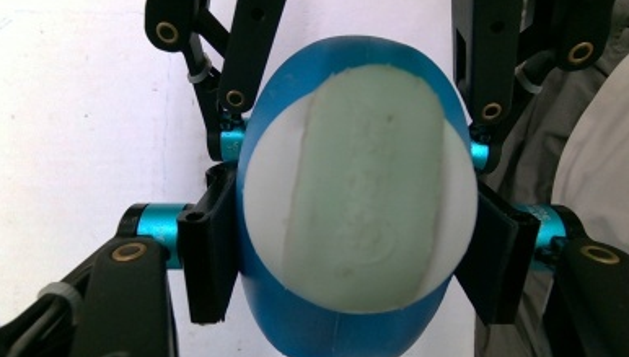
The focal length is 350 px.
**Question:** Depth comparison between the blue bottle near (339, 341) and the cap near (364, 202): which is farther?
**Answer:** blue bottle

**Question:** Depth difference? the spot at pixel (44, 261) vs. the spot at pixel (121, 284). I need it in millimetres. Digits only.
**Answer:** 267

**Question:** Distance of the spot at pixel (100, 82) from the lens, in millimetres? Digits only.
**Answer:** 337

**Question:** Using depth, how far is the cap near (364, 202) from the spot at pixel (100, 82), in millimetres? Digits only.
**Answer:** 363

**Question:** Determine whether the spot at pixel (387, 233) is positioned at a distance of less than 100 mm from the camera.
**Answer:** Yes

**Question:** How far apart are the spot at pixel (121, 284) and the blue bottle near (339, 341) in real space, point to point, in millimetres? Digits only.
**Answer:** 50

